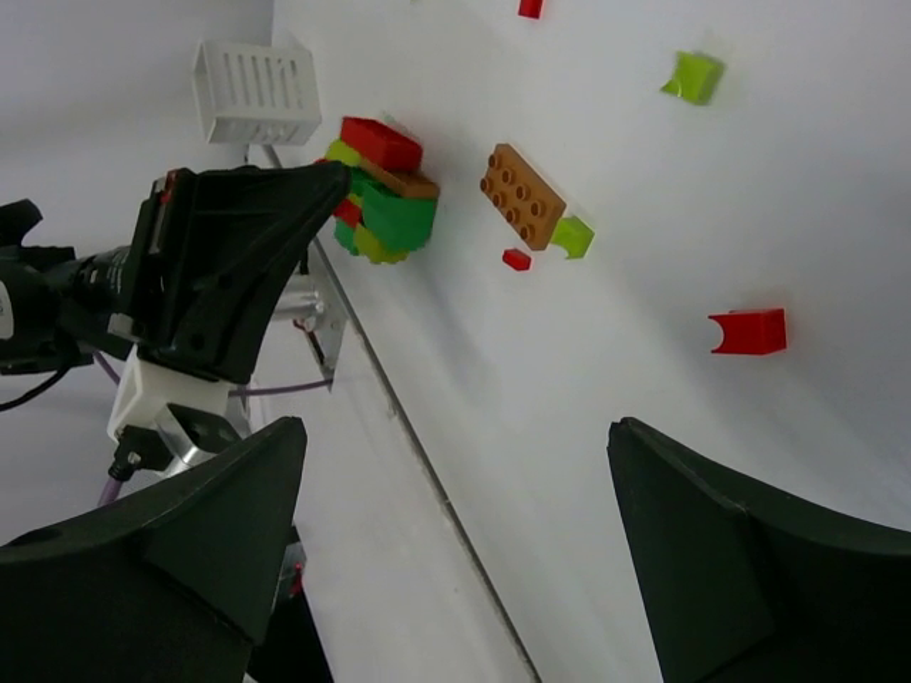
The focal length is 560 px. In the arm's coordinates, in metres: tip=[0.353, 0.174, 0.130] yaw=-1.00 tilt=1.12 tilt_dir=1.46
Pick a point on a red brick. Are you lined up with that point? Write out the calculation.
Red brick: at (748, 330)
Going straight down, the gripper lands at: (740, 358)
Gap right in the image: about 0.001 m
Gap up in the image: about 0.011 m
Image right, in the arm's axes = (cos(yaw), sin(yaw)) = (cos(-1.00), sin(-1.00)) = (0.540, -0.841)
Image up, in the arm's axes = (-sin(yaw), cos(yaw)) = (0.841, 0.540)
Move = gap right * image right + gap up * image up = 0.001 * (0.540, -0.841) + 0.011 * (0.841, 0.540) = (0.010, 0.005) m
Target = tip + move = (0.353, 0.174) + (0.010, 0.005) = (0.363, 0.179) m
Distance to move = sqrt(0.010^2 + 0.005^2) = 0.011 m
Lined up (within 0.02 m)? 0.011 < 0.02, so yes
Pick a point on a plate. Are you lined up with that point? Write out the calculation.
Plate: at (521, 195)
Going straight down, the gripper lands at: (740, 358)
Gap right in the image: about -0.146 m
Gap up in the image: about 0.063 m
Image right, in the arm's axes = (cos(yaw), sin(yaw)) = (cos(-1.00), sin(-1.00)) = (0.540, -0.841)
Image up, in the arm's axes = (-sin(yaw), cos(yaw)) = (0.841, 0.540)
Move = gap right * image right + gap up * image up = -0.146 * (0.540, -0.841) + 0.063 * (0.841, 0.540) = (-0.026, 0.157) m
Target = tip + move = (0.353, 0.174) + (-0.026, 0.157) = (0.327, 0.331) m
Distance to move = sqrt((-0.026)^2 + 0.157^2) = 0.159 m
Lined up (within 0.02 m)? 0.159 >= 0.02, so no
